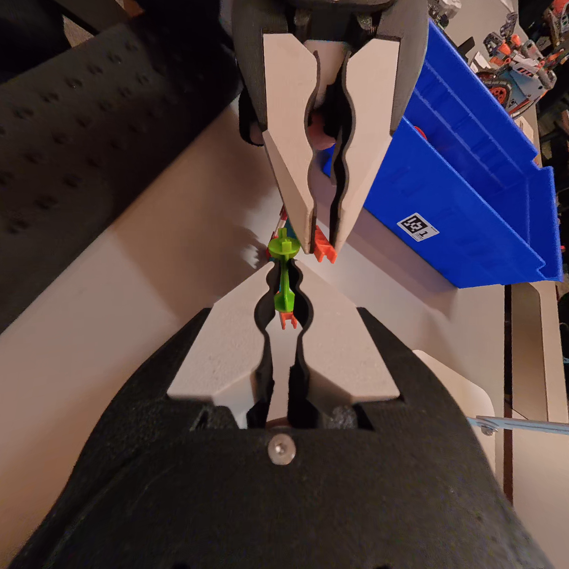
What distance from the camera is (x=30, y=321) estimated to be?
0.485 ft

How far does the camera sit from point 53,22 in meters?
0.213

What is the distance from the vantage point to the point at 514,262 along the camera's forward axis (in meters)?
0.267

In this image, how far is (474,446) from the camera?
0.177ft

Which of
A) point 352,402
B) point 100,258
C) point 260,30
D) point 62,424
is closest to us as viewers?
point 352,402

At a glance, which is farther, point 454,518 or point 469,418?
point 469,418

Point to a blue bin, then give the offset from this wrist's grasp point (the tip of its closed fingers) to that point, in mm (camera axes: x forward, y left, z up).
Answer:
[461, 184], offset (70, -165, 78)

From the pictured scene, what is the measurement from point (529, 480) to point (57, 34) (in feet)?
2.346

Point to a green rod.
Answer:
(284, 283)

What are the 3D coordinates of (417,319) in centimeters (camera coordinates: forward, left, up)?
(29.8, -16.6, -4.4)

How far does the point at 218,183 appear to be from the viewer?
8.94 inches

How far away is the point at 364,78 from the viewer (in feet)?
0.374

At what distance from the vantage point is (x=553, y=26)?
106.58 inches

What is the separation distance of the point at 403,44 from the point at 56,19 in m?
0.320

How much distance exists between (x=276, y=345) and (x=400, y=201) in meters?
0.212

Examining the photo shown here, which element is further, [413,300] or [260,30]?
[413,300]

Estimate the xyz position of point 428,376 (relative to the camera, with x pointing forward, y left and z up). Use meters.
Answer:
(0.069, -0.042, -0.026)

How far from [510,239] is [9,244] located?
40.5 cm

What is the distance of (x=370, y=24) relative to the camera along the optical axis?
0.362 ft
